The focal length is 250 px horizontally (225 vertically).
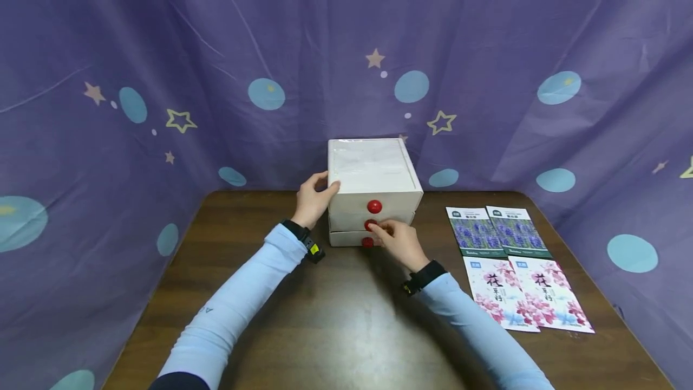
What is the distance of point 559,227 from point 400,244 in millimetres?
573

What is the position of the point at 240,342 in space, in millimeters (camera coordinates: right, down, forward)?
(-197, 320, 497)

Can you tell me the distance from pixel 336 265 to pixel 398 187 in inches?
10.31

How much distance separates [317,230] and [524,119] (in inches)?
23.07

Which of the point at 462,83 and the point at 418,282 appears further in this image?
the point at 462,83

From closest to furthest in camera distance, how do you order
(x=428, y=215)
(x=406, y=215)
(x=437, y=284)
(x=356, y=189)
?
(x=437, y=284) → (x=356, y=189) → (x=406, y=215) → (x=428, y=215)

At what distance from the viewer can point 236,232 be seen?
67.4cm

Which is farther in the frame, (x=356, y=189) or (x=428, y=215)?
(x=428, y=215)

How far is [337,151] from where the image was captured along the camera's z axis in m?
0.590

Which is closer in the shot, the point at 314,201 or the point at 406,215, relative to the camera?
the point at 314,201

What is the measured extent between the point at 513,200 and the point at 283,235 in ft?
2.331

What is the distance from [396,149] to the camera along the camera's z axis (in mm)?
591

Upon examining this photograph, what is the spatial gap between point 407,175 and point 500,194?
447mm

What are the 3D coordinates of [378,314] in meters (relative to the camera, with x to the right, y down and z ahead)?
(0.079, 0.277, 0.534)

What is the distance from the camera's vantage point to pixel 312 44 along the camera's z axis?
451 millimetres

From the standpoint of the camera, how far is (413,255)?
0.457 m

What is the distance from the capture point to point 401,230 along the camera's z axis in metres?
0.490

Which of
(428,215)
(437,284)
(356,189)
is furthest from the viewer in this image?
(428,215)

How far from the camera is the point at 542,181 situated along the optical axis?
74.0 cm

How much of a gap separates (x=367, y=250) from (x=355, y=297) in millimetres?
125

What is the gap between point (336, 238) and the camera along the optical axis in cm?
60.9

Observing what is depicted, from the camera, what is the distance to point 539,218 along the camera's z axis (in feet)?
2.365

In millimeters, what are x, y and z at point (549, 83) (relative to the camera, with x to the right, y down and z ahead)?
(438, -262, 534)
